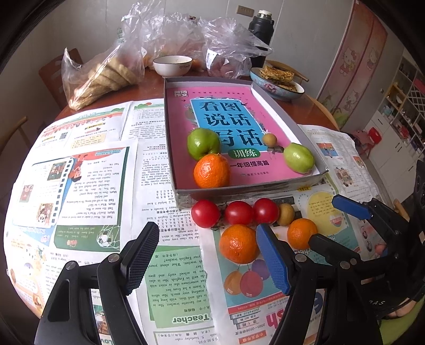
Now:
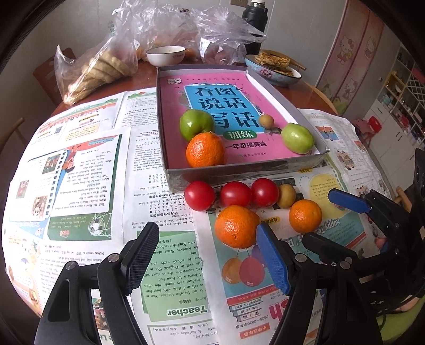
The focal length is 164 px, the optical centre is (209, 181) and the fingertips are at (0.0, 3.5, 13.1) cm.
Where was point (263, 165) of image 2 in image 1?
[265, 185]
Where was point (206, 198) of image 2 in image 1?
[212, 216]
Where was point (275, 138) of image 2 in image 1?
[277, 157]
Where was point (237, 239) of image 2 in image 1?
[240, 256]
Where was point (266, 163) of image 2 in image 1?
[268, 184]
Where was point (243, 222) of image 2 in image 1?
[246, 240]
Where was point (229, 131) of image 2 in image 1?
[233, 150]
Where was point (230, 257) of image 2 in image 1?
[232, 271]
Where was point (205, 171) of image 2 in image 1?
[212, 192]
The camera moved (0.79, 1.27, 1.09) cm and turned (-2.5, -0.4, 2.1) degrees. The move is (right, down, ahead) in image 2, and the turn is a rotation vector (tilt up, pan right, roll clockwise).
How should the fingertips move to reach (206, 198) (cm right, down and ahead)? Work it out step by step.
In image 1: (212, 216)
Lens distortion: too large to triangulate
Estimated depth ≈ 15.4 cm
Right of the camera = (x − centre x) × depth / focal length = (206 − 209) × 15.4 / 164 = -0.3 cm
Down from the camera = (y − centre y) × depth / focal length = (198 − 181) × 15.4 / 164 = 1.6 cm
From the fingertips = (right, down, depth) − fingertips = (-0.3, 1.6, 15.4) − (0.0, 3.5, 13.1) = (-0.3, -1.9, 2.3) cm
Is that point where the fingertips would close? no
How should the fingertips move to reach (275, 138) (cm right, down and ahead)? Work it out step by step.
In image 1: (277, 157)
Lens distortion: small
With the camera's turn undone = (277, 157) rotated by (2.5, 0.4, -2.1) degrees = (278, 147)
Shift in y = 147 − 138 = 9 px, too small to triangulate
Estimated depth ≈ 23.0 cm
Right of the camera ≈ 10.1 cm
Down from the camera ≈ -6.6 cm
From the fingertips = (right, down, depth) − fingertips = (10.1, -6.6, 23.0) − (0.0, 3.5, 13.1) = (10.1, -10.1, 9.9) cm
Is that point where the fingertips would close? no
